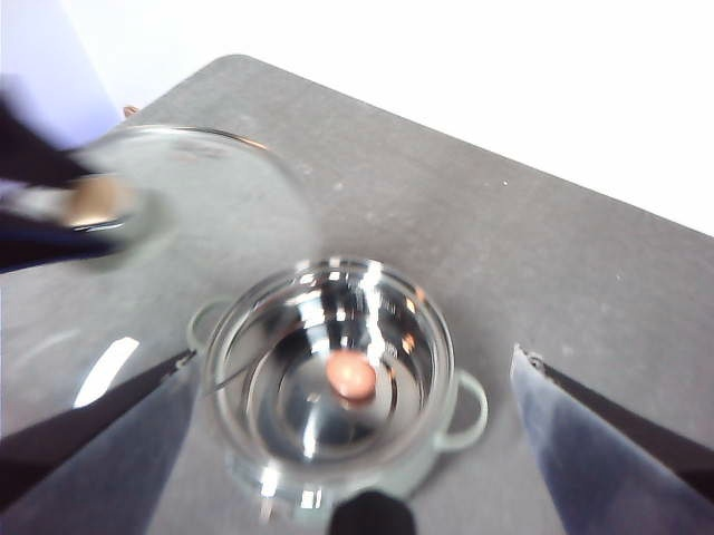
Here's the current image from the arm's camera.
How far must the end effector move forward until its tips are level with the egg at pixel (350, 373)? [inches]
13.2

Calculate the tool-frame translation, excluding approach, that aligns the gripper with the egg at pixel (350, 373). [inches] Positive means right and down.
[-0.6, 8.8]

